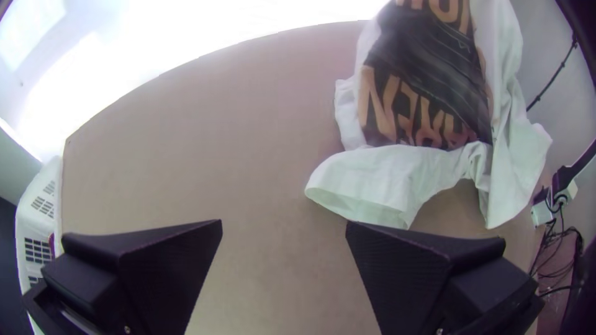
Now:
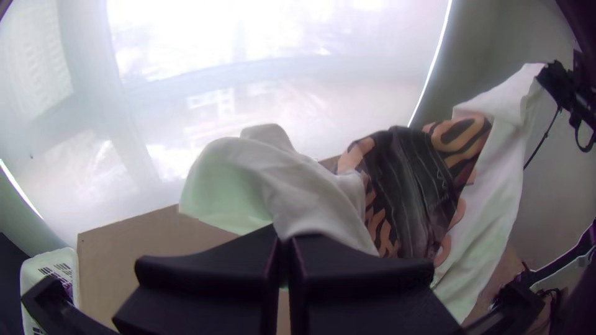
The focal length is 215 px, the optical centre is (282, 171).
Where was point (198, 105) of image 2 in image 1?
out of view
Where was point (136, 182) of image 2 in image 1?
[130, 80]
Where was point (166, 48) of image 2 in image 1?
out of view
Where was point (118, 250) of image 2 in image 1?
[102, 132]
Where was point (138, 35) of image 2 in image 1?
out of view
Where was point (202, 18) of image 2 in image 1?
out of view
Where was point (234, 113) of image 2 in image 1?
out of view
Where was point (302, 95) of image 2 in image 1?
out of view
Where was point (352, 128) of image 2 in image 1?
[362, 16]
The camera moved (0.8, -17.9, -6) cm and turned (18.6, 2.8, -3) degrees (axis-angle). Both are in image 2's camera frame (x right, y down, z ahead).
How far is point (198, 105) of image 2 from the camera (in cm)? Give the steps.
Match in image 1: out of view, so can't triangulate
Depth by eye: about 54.5 cm
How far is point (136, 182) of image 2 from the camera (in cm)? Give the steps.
Match in image 1: (130, 80)
Lens distortion: too large to triangulate
Depth by eye: about 61.6 cm
